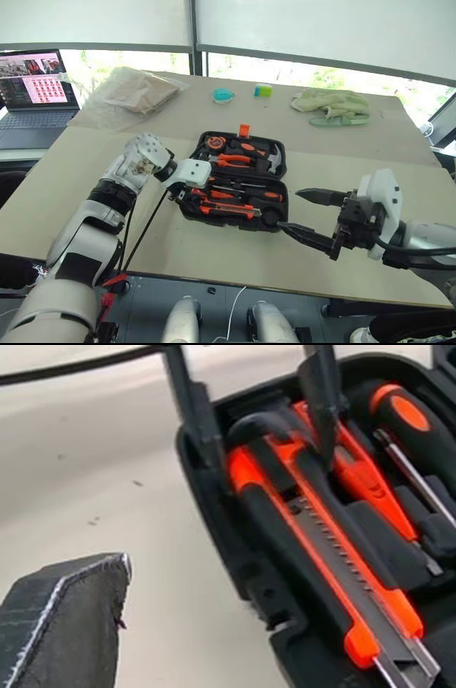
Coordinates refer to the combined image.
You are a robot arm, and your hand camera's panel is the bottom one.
Tell me the distance from the camera to the orange-and-black utility knife at pixel x=326, y=548. Answer: 26.2 centimeters
Tell me the distance from the viewpoint to the spot at pixel x=252, y=408. Answer: 34.0 centimeters
How far does the spot at pixel x=14, y=470 lie from the point of view of this shot? Answer: 36.1 centimeters
60 centimeters: is the spot at pixel x=229, y=436 farther than that from the camera? Answer: no
From the camera's viewpoint, is the spot at pixel x=273, y=621 closer in than the spot at pixel x=423, y=355? Answer: yes
What is the distance between the camera and the spot at pixel x=38, y=667? Answer: 6.7 centimeters
Give me the range from the camera to the spot at pixel x=306, y=667. Answer: 23.4 centimeters
